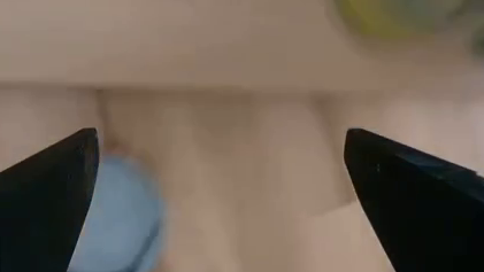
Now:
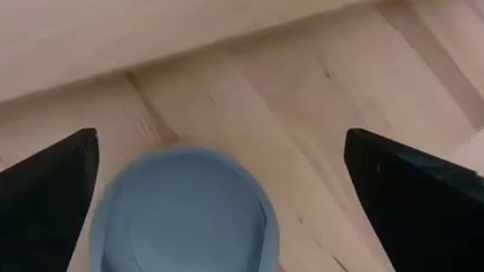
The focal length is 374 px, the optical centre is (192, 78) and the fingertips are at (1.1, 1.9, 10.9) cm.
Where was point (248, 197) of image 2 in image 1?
[152, 212]
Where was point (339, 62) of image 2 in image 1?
[263, 128]
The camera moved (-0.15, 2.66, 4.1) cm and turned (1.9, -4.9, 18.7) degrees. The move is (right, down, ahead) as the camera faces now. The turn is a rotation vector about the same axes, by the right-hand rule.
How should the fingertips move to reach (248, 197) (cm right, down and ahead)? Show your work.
In image 1: (152, 212)
Lens distortion: small
Corrected for the turn = (152, 212) rotated by (-1.9, 4.9, -18.7) degrees = (231, 227)
Disparity in y = 227 - 197 = 30 px
Pixels from centre = 227 - 78 = 149 px
Depth = (focal length * move down - pixels from centre * move ahead) / disparity = (374 * 2.66 - 149 * 4.1) / 30 = (994.84 - 610.9) / 30 = 383.94 / 30 = 12.8 cm
Right of the camera = (x - centre x) * depth / focal length = (248 - 192) * 12.8 / 374 = 1.9 cm
Down from the camera = (y - centre y) * depth / focal length = (197 - 78) * 12.8 / 374 = 4.1 cm
Offset = (right, down, depth) - fingertips = (1.9, 4.1, 12.8) - (1.1, 1.9, 10.9) = (0.8, 2.2, 1.9) cm
Between the fingers? no
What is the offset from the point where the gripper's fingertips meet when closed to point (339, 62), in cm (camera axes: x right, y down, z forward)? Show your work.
In image 1: (263, 128)
Lens distortion: small
Corrected for the turn = (263, 128) rotated by (-1.9, 4.9, -18.7) degrees = (311, 110)
Disparity in y = 110 - 62 = 48 px
Pixels from centre = 110 - 78 = 32 px
Depth = (focal length * move down - pixels from centre * move ahead) / disparity = (374 * 2.66 - 32 * 4.1) / 48 = (994.84 - 131.2) / 48 = 863.64 / 48 = 18.0 cm
Right of the camera = (x - centre x) * depth / focal length = (339 - 192) * 18.0 / 374 = 7.1 cm
Down from the camera = (y - centre y) * depth / focal length = (62 - 78) * 18.0 / 374 = -0.8 cm
Offset = (right, down, depth) - fingertips = (7.1, -0.8, 18.0) - (1.1, 1.9, 10.9) = (6.0, -2.7, 7.1) cm
Between the fingers? no
